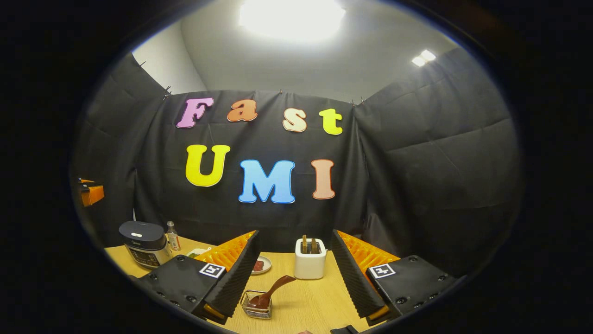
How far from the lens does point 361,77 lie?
1942 mm

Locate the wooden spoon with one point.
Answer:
[265, 298]

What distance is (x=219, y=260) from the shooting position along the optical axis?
0.078 metres

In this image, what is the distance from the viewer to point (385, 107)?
2.730ft

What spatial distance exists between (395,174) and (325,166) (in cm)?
49.2

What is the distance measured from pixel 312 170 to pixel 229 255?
0.962 metres

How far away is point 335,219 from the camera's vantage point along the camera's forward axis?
3.285 feet

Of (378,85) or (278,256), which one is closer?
(278,256)

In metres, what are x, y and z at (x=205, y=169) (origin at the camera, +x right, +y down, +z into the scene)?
(-0.620, 0.000, 0.861)

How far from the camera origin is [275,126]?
105.7 cm

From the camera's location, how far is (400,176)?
705mm

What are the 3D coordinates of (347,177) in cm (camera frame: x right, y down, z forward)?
(36.9, 7.1, 106.5)

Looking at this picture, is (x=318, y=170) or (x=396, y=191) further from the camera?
(x=318, y=170)

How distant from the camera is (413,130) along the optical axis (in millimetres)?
612

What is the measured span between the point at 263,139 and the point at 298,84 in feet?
6.901

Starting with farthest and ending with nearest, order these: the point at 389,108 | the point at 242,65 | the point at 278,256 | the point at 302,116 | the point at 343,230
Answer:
1. the point at 242,65
2. the point at 302,116
3. the point at 343,230
4. the point at 389,108
5. the point at 278,256

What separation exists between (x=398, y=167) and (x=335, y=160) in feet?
1.566

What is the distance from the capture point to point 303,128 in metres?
1.105
